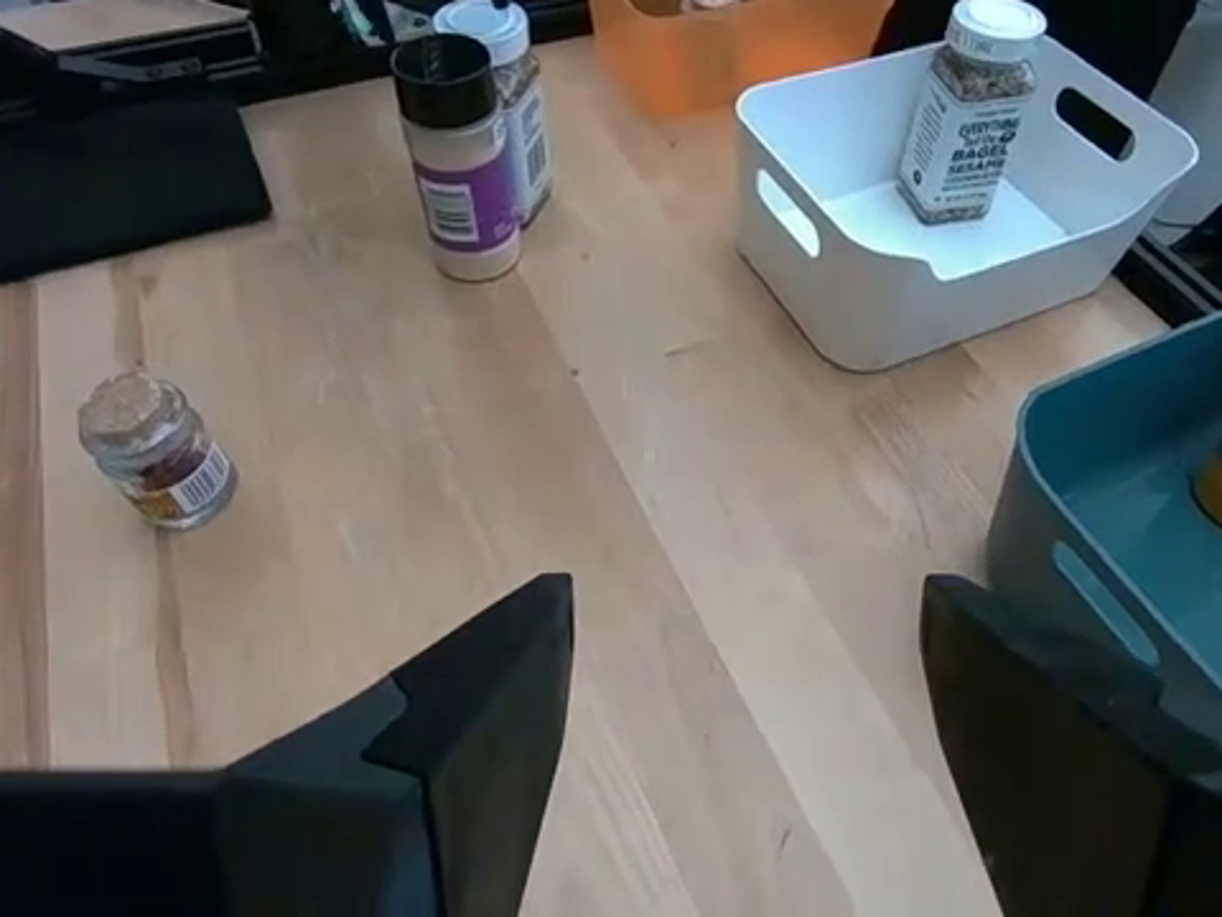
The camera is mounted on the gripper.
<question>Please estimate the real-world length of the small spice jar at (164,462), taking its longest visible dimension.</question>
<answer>Roughly 2.5 in.</answer>
